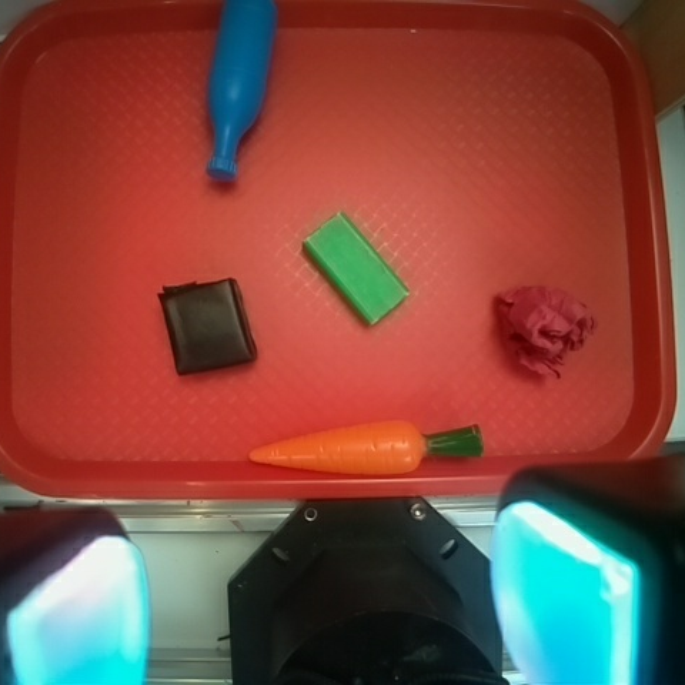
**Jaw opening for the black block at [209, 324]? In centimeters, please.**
About 4.4 cm

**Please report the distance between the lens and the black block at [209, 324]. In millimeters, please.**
About 258 mm

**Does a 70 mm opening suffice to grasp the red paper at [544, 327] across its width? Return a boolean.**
True

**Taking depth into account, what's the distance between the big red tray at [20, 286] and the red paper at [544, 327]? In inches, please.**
About 11.6 in

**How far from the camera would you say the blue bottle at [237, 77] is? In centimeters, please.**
About 25.4 cm

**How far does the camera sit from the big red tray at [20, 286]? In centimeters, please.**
About 27.0 cm

